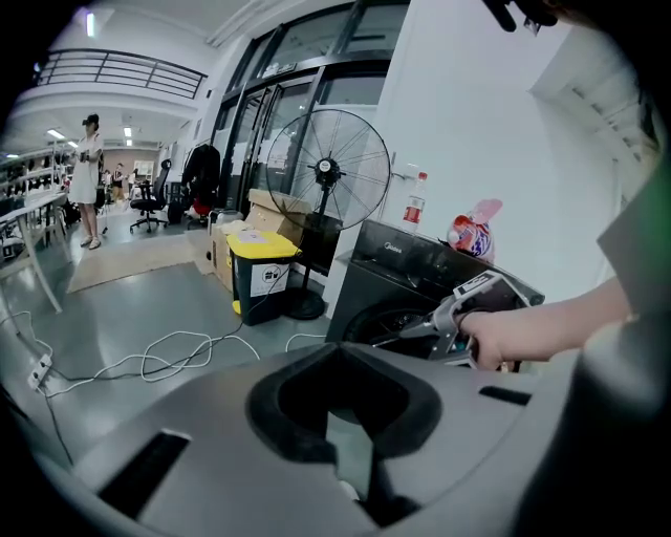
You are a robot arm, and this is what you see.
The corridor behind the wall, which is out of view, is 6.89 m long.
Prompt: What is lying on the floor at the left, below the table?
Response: It is a white power strip with cables.

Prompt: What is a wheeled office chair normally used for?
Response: It is normally used for sitting on, often while working at a desk.

Prompt: dist the fan at pixel (324, 173) to the spot at pixel (454, 228)?
Response: 33.4 in

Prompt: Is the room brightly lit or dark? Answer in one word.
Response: Bright

Prompt: Estimate the distance between the camera and the spot at pixel (259, 319).
Response: 38.9 in

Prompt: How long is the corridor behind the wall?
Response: The corridor behind the wall is 6.89 m long.

Prompt: What is the distance between the camera and the fan at pixel (324, 173)?
Response: 35.7 in

